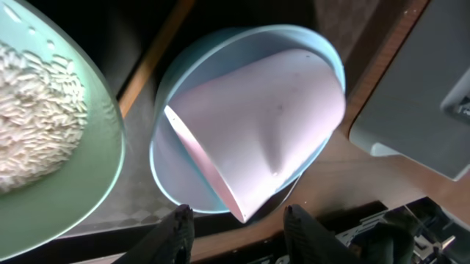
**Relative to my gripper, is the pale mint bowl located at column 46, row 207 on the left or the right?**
left

